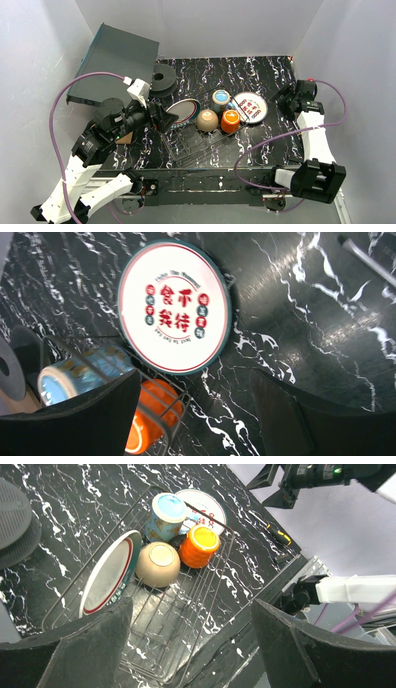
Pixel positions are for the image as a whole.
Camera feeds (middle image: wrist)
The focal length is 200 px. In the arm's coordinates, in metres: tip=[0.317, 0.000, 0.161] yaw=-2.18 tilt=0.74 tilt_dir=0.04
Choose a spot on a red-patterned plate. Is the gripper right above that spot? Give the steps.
Red-patterned plate: at (175, 307)
Going straight down, the gripper lands at: (245, 329)
Gap right in the image ≈ -0.109 m
Gap up in the image ≈ 0.025 m
Image right, in the arm's axes = (cos(yaw), sin(yaw)) = (cos(-2.18), sin(-2.18)) = (-0.572, -0.820)
Image up, in the arm's axes = (-sin(yaw), cos(yaw)) = (0.820, -0.572)
Move = gap right · image right + gap up · image up = -0.109 · (-0.572, -0.820) + 0.025 · (0.820, -0.572) = (0.083, 0.075) m
New position = tip + move = (0.317, 0.000) + (0.083, 0.075) = (0.400, 0.075) m
Length of the move = √(0.083² + 0.075²) = 0.112 m
Lined up (within 0.02 m)? 0.112 ≥ 0.02, so no
